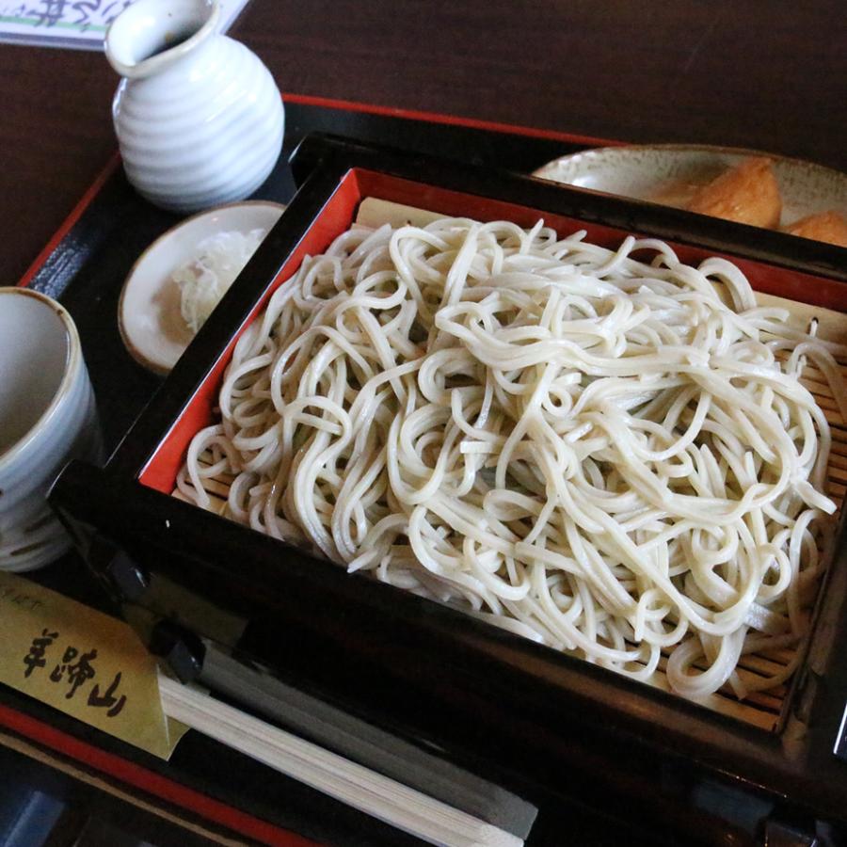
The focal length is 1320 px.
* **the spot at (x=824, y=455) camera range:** 0.484 meters
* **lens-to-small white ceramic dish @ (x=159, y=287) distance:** 0.625 meters
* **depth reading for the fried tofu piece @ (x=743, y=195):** 0.587 meters
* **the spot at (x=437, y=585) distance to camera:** 0.473 meters
